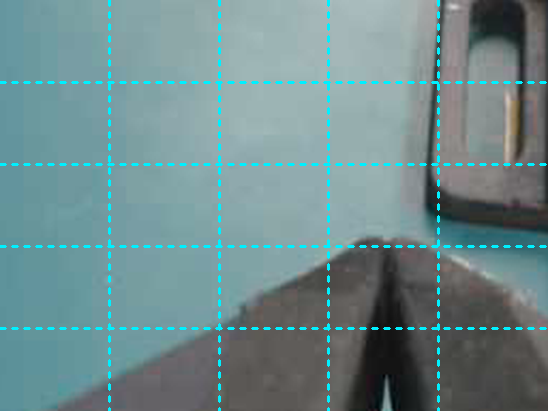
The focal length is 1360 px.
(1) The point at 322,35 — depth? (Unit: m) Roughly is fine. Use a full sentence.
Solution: The camera sees the point at 322,35 at a depth of 0.42 m.
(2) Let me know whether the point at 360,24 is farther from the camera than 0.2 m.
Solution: yep
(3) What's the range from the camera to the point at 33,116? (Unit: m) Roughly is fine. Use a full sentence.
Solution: The image puts the point at 33,116 at a depth of 0.39 m.
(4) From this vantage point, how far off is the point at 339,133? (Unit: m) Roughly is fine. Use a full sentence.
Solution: The distance between the camera and the point at 339,133 comes out to 0.39 m.
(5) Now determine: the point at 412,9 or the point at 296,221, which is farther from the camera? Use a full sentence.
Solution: Of the point at 412,9 and the point at 296,221, the one farther from the camera is the point at 412,9.
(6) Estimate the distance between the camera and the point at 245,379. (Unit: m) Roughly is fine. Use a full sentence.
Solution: Seen from the camera, the point at 245,379 lies at a depth of 0.10 m.
